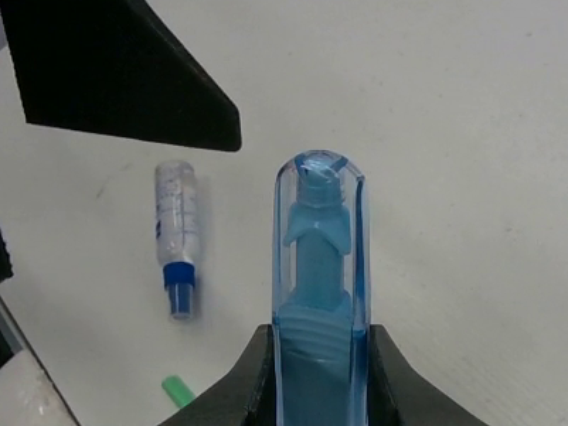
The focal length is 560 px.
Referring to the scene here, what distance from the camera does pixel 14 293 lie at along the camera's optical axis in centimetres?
46.9

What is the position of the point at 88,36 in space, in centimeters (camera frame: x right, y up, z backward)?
(-5.3, 4.8, -16.0)

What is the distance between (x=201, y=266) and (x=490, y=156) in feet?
0.759

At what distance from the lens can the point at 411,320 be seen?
0.360 m

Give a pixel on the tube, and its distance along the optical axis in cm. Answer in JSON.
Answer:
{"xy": [176, 234], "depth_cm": 42.1}

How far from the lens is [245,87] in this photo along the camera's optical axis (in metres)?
0.510

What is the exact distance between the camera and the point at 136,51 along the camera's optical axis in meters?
0.155

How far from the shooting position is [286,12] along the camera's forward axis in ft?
1.784

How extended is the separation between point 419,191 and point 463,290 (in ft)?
0.276

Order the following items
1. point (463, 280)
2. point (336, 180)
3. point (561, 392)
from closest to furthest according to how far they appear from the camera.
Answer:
1. point (336, 180)
2. point (561, 392)
3. point (463, 280)

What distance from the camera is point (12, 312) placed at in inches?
18.12

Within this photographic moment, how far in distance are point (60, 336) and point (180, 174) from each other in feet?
0.508

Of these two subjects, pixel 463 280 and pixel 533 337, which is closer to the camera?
pixel 533 337

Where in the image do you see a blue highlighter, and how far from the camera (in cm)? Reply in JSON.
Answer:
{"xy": [322, 293], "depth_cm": 12.8}

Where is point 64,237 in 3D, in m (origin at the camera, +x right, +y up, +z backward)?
(-0.184, -0.021, -0.484)

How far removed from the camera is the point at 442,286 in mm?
365

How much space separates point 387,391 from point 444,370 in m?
0.262

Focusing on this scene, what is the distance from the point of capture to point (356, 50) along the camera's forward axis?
49.4cm

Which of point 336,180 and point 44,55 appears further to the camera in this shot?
point 44,55
